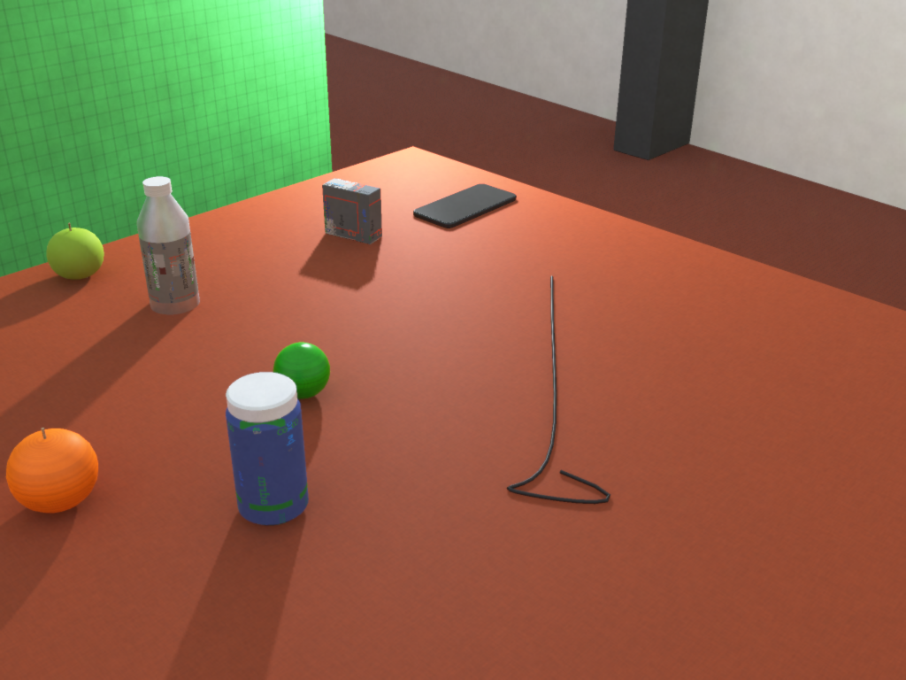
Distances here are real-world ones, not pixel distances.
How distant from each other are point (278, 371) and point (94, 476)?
20.8 centimetres

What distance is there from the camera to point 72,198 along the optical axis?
151.7 cm

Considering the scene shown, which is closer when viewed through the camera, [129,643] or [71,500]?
[129,643]

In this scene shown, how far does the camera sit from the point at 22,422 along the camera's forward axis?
0.946 metres

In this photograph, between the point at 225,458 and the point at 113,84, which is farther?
the point at 113,84

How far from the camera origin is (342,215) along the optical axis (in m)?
1.320

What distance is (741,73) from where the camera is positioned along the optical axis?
3363 mm

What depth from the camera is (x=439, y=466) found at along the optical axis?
2.925ft

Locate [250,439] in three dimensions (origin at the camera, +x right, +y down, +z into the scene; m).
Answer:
(-0.161, 0.079, 0.767)

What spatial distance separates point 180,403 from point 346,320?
23.1cm

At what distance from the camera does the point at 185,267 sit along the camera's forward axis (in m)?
1.124

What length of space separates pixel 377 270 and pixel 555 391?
13.97 inches

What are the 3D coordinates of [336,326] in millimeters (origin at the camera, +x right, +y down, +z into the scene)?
(-135, -16, 1120)

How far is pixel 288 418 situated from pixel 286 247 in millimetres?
575

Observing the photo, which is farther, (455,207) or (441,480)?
(455,207)

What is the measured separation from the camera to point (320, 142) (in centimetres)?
184.0

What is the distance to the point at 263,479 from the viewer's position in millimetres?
786
